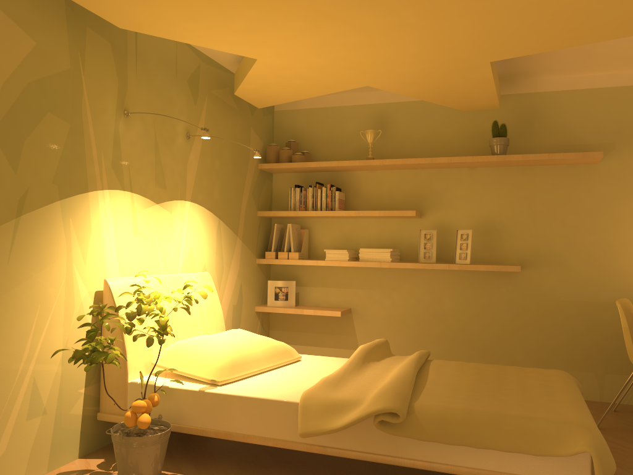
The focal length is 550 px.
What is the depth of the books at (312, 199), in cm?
460.2
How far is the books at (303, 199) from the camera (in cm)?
463.5
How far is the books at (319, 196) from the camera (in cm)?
459.1
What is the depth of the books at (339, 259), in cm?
451.8
